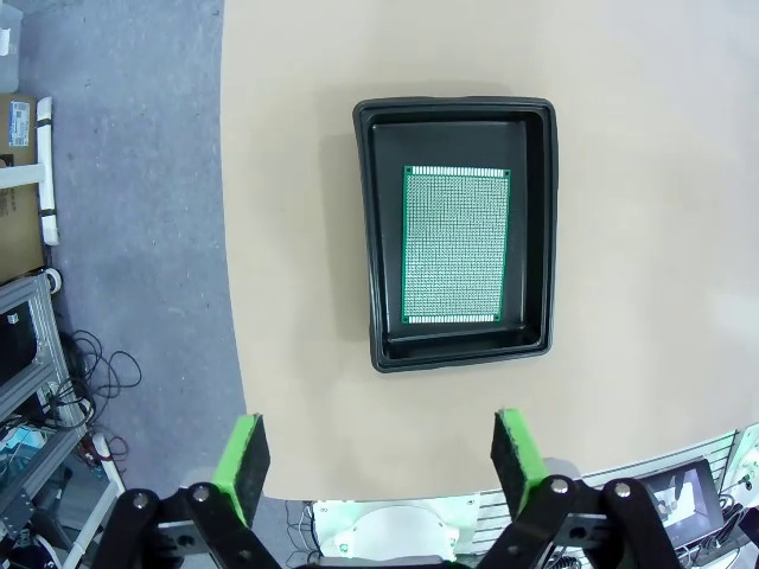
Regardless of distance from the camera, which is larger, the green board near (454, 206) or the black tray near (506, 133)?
The black tray.
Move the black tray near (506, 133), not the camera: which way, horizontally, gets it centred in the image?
Left.
